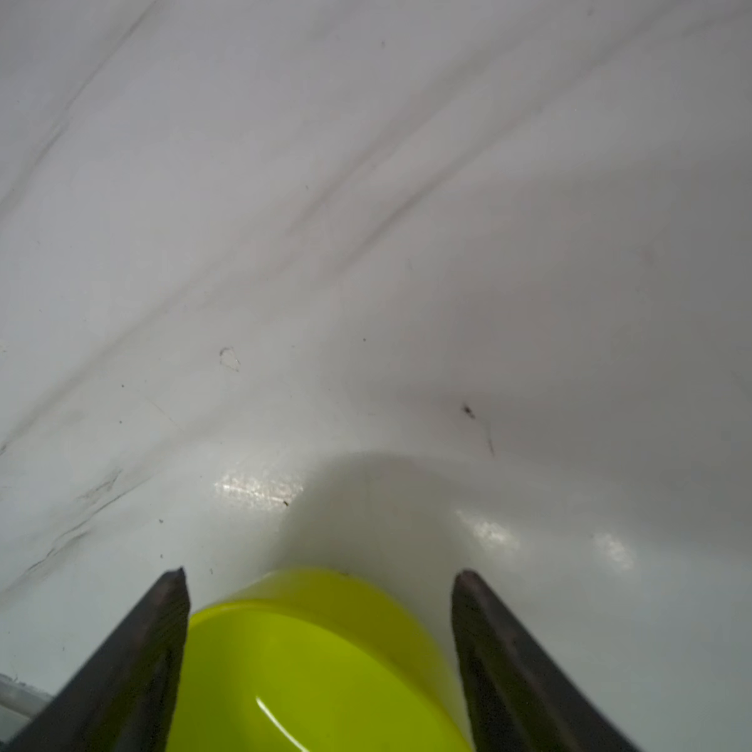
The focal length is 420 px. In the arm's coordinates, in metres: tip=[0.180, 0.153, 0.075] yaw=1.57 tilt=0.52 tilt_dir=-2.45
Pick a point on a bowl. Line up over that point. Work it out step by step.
Bowl: pixel (316, 665)
Going straight down, the gripper lands at: (377, 500)
Gap right in the picture ≈ -0.021 m
Gap up in the picture ≈ -0.061 m
Picture right, in the arm's axes = (cos(yaw), sin(yaw)) = (cos(1.57), sin(1.57)) = (0.001, 1.000)
Picture up, in the arm's axes = (-sin(yaw), cos(yaw)) = (-1.000, 0.001)
Move = gap right × picture right + gap up × picture up = -0.021 × (0.001, 1.000) + (-0.061) × (-1.000, 0.001) = (0.061, -0.021) m
New position = tip + move = (0.180, 0.153) + (0.061, -0.021) = (0.241, 0.132) m
Distance to move = √(0.061² + (-0.021)²) = 0.065 m
Lined up before the move (within 0.02 m)? 0.065 ≥ 0.02, so no
